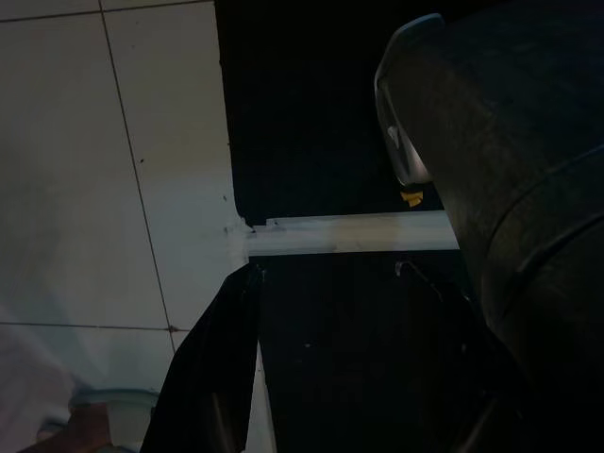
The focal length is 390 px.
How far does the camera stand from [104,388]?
729 mm

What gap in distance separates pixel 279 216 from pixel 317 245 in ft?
0.22

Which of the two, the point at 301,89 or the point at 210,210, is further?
the point at 210,210

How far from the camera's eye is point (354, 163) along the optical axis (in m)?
0.50

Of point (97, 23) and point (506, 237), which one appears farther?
point (97, 23)

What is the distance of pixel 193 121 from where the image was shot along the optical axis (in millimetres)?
527

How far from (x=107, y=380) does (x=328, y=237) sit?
519 millimetres

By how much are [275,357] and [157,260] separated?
0.799 feet

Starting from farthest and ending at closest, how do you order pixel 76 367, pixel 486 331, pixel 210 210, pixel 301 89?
1. pixel 76 367
2. pixel 210 210
3. pixel 301 89
4. pixel 486 331

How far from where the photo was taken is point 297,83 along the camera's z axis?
478 millimetres

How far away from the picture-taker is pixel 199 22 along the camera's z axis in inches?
19.04

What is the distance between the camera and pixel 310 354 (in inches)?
24.05

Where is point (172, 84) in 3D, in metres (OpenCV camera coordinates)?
(-0.178, -0.186, 0.517)

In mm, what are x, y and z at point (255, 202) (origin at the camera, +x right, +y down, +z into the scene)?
(-71, -30, 544)

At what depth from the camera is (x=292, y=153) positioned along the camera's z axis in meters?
0.51

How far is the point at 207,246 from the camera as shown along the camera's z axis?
58.7cm

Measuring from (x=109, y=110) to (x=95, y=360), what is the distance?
45.3cm

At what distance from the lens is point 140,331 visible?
670 millimetres

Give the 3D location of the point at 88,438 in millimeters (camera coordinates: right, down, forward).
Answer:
(-398, 392, 709)

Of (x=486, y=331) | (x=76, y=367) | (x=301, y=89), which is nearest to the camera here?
(x=486, y=331)

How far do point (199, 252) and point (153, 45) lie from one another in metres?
0.29

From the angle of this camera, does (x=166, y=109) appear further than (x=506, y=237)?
Yes

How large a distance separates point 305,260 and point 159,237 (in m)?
0.23
